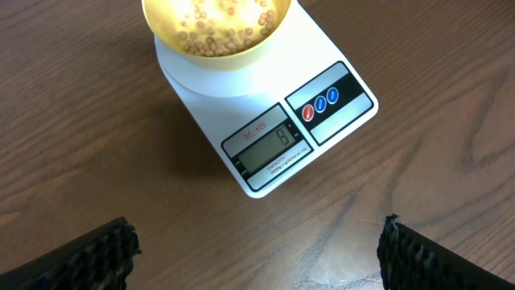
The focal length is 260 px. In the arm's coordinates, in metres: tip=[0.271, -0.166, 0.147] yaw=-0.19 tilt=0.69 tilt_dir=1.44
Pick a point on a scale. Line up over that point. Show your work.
Scale: at (276, 109)
Where the gripper would land: (266, 219)
Offset right in the image: about 0.009 m
Offset up in the image: about 0.101 m
Image right, in the arm's axes = (cos(yaw), sin(yaw)) = (cos(-0.19), sin(-0.19)) = (0.982, -0.189)
Image up, in the arm's axes = (-sin(yaw), cos(yaw)) = (0.189, 0.982)
Move = offset right * image right + offset up * image up = 0.009 * (0.982, -0.189) + 0.101 * (0.189, 0.982) = (0.028, 0.097) m
Goal = tip + move = (0.271, -0.166) + (0.028, 0.097) = (0.299, -0.069) m
Distance to move = sqrt(0.028^2 + 0.097^2) = 0.101 m
Lined up before the move (within 0.02 m)? 0.101 >= 0.02, so no
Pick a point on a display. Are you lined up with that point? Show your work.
Display: at (278, 141)
Where the gripper would land: (266, 219)
Offset right in the image: about 0.011 m
Offset up in the image: about 0.070 m
Image right, in the arm's axes = (cos(yaw), sin(yaw)) = (cos(-0.19), sin(-0.19)) = (0.982, -0.189)
Image up, in the arm's axes = (-sin(yaw), cos(yaw)) = (0.189, 0.982)
Move = offset right * image right + offset up * image up = 0.011 * (0.982, -0.189) + 0.070 * (0.189, 0.982) = (0.024, 0.067) m
Goal = tip + move = (0.271, -0.166) + (0.024, 0.067) = (0.295, -0.099) m
Distance to move = sqrt(0.024^2 + 0.067^2) = 0.071 m
Lined up (within 0.02 m)? 0.071 >= 0.02, so no
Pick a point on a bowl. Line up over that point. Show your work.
Bowl: at (158, 15)
Where the gripper would land: (266, 219)
Offset right in the image: about -0.086 m
Offset up in the image: about 0.159 m
Image right, in the arm's axes = (cos(yaw), sin(yaw)) = (cos(-0.19), sin(-0.19)) = (0.982, -0.189)
Image up, in the arm's axes = (-sin(yaw), cos(yaw)) = (0.189, 0.982)
Move = offset right * image right + offset up * image up = -0.086 * (0.982, -0.189) + 0.159 * (0.189, 0.982) = (-0.054, 0.172) m
Goal = tip + move = (0.271, -0.166) + (-0.054, 0.172) = (0.217, 0.006) m
Distance to move = sqrt((-0.054)^2 + 0.172^2) = 0.180 m
Lined up before the move (within 0.02 m)? 0.180 >= 0.02, so no
